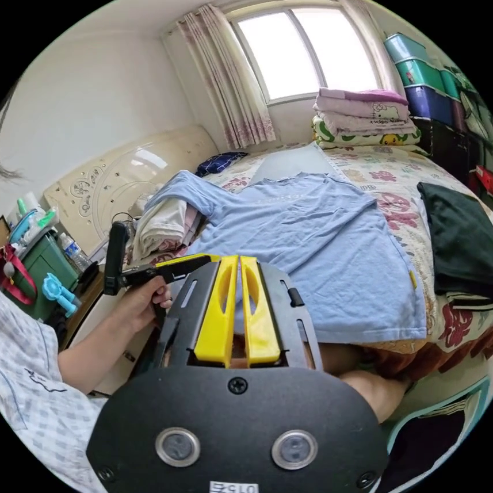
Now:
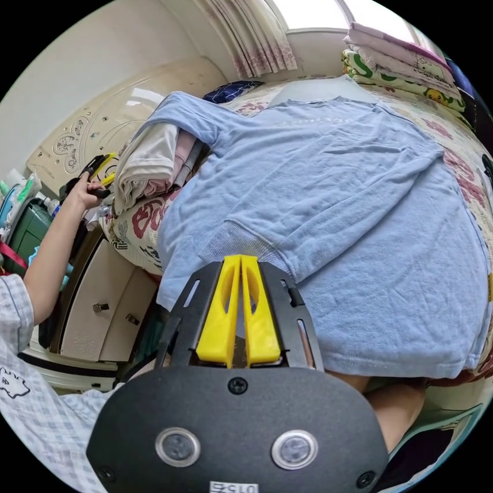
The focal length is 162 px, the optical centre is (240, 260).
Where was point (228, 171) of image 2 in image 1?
[221, 238]
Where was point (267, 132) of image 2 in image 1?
[247, 209]
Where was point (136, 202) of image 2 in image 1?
[150, 253]
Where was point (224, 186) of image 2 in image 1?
[219, 248]
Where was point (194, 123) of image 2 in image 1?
[197, 200]
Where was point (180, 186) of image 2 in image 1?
[186, 245]
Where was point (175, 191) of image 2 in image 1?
[182, 249]
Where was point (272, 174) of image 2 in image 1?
[249, 240]
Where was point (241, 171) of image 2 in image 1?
[230, 238]
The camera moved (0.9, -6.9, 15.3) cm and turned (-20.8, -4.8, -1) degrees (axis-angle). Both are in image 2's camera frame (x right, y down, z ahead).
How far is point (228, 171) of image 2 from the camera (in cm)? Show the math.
In image 1: (221, 238)
Lens distortion: too large to triangulate
Depth by eye ≈ 30.6 cm
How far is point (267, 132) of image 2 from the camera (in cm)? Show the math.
In image 1: (247, 209)
Lens distortion: too large to triangulate
Depth by eye ≈ 32.9 cm
